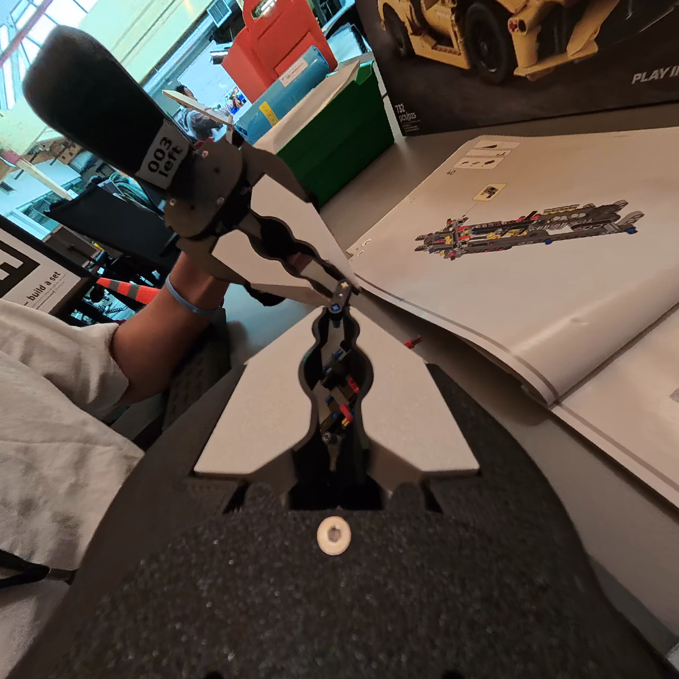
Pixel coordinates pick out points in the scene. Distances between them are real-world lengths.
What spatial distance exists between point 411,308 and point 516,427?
4.03 inches

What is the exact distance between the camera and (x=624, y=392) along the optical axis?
5.29 inches

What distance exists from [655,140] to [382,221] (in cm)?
22.1

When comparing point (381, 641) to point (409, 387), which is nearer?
point (381, 641)

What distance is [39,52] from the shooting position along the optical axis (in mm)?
125

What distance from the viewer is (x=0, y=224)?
1.870 feet

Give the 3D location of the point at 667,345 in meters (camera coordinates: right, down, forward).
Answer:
(0.155, 0.003, 0.135)

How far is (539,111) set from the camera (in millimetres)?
276

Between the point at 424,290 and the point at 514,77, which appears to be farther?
the point at 514,77

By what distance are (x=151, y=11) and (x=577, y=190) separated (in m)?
7.057

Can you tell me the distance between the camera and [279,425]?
0.074 m

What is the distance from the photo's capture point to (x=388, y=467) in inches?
2.65

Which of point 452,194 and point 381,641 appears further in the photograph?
point 452,194

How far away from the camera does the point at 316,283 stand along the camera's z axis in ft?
0.560

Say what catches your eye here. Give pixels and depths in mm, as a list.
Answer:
- small black Lego connector (341,294): 150 mm

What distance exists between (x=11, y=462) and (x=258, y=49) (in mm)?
1347

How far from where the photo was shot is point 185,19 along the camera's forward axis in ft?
14.718

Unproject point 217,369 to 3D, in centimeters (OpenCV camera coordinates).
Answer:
(-14.7, 3.6, 34.3)
